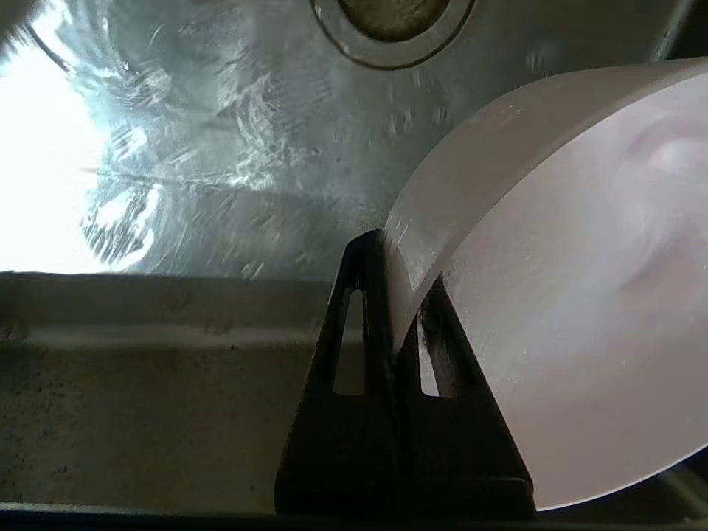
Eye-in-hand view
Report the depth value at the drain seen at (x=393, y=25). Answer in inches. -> 11.5
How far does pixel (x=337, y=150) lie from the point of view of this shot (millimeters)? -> 319
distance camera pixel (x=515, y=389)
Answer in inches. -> 6.9
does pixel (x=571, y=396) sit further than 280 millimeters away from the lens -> nope
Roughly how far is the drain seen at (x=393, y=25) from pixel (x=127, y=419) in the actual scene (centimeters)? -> 29.0
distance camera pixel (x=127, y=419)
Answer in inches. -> 11.2
